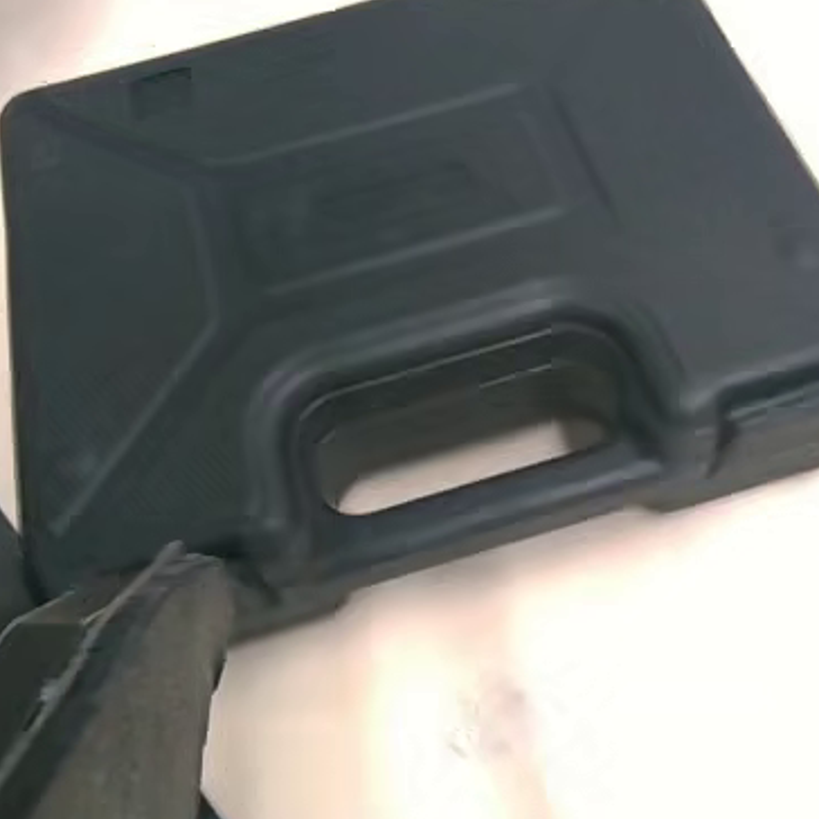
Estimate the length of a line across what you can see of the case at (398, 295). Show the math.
True size ≈ 21.1 cm
Edge pixels: (14, 398), (816, 184)
Size in pixels = √((816 - 14)² + (398 - 184)²) = 830 px
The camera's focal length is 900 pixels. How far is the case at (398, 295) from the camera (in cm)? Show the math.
Depth = focal length × true size / size in pixels = 900 × 21.1 / 830 = 22.9 cm
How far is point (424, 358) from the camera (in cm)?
22.0
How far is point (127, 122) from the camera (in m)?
0.261
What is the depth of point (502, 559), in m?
0.257
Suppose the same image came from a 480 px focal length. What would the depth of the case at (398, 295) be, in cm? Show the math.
Depth = focal length × true size / size in pixels = 480 × 21.1 / 830 = 12.2 cm
